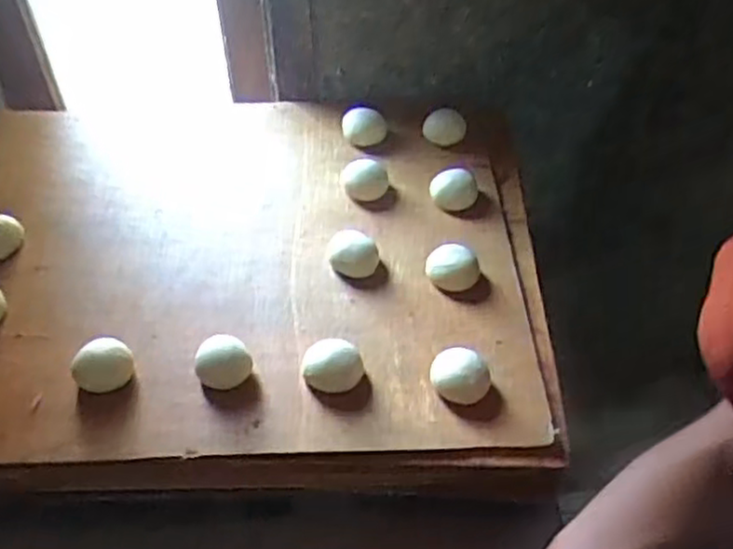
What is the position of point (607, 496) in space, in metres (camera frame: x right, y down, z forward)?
(0.137, 0.127, 0.418)

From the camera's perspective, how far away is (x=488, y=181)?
2.365 feet

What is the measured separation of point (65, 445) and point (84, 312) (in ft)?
0.412

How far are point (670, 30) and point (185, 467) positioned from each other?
0.725 m

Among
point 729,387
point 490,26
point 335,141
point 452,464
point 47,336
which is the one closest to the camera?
point 729,387

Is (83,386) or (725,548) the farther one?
(83,386)

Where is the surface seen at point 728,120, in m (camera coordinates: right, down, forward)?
(0.467, -0.199, 0.954)

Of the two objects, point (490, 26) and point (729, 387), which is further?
point (490, 26)

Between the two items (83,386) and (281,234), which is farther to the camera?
(281,234)

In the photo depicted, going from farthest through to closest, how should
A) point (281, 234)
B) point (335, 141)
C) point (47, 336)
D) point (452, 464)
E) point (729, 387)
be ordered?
point (335, 141), point (281, 234), point (47, 336), point (452, 464), point (729, 387)

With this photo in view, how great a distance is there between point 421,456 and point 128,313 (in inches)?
10.84

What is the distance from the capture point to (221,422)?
1.760 feet

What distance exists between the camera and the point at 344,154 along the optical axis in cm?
76.7

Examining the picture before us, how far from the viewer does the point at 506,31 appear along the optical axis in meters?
0.895

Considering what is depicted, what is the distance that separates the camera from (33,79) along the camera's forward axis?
0.893 m

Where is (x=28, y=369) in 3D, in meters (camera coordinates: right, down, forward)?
(-0.272, 0.077, 0.573)

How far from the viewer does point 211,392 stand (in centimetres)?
55.2

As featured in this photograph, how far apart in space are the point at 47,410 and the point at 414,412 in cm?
28.0

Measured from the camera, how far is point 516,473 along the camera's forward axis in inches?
20.96

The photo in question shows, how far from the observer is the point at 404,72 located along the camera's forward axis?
0.892m

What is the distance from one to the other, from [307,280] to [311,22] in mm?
324

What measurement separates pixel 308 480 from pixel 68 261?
0.979 ft

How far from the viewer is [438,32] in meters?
0.839
